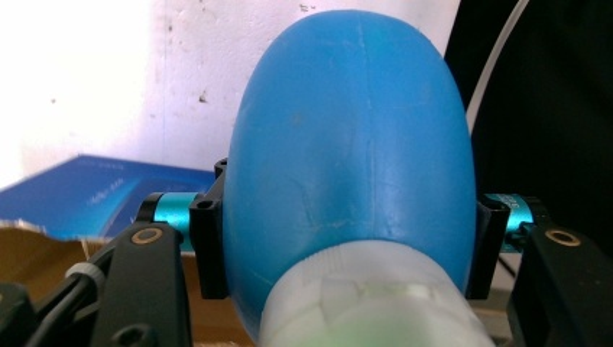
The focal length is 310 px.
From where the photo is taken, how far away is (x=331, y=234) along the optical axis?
6.9cm

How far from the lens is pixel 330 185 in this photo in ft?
0.231

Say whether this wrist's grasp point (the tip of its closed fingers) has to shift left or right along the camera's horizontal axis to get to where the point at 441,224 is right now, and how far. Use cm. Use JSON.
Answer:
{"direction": "right", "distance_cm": 2.2}

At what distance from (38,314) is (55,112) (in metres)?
0.360

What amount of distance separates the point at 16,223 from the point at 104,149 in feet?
0.501

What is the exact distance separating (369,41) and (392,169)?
0.035 meters

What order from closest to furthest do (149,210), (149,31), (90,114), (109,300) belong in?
(109,300) → (149,210) → (149,31) → (90,114)

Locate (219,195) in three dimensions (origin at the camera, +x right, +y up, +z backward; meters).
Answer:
(-0.025, -0.006, -0.089)

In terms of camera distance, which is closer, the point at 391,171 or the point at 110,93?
the point at 391,171

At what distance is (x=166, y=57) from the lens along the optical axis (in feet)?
1.063

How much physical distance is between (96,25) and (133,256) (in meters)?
0.340

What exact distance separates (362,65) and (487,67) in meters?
0.374

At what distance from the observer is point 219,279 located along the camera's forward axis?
8.6 cm

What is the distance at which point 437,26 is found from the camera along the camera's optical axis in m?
0.338

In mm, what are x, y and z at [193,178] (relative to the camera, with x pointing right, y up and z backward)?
(-123, -5, -340)

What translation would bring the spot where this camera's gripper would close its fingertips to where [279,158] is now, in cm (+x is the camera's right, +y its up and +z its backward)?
(-1.6, 0.6, 3.8)

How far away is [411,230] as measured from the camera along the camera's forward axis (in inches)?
2.80

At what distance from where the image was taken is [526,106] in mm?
373

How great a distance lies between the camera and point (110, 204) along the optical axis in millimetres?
258

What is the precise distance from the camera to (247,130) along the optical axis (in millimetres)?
79

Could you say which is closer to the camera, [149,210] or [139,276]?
[139,276]

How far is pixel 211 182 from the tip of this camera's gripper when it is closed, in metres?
0.253

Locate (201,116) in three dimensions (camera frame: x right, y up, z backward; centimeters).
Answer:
(-11.7, 6.4, -34.8)

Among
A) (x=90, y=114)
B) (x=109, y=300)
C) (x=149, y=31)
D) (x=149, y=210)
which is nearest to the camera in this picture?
(x=109, y=300)

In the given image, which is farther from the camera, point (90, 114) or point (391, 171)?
point (90, 114)

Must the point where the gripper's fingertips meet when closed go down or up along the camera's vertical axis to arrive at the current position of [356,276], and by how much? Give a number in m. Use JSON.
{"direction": "down", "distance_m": 0.017}

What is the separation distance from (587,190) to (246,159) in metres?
0.450
